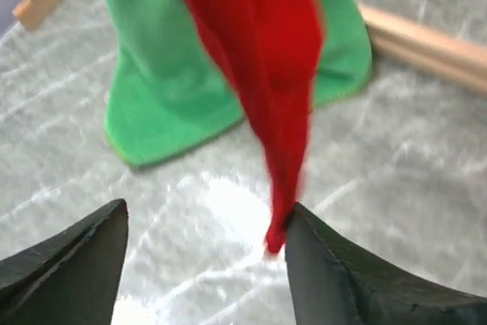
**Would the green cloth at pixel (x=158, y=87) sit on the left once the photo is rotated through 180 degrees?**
no

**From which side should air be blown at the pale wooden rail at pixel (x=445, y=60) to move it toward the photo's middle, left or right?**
right

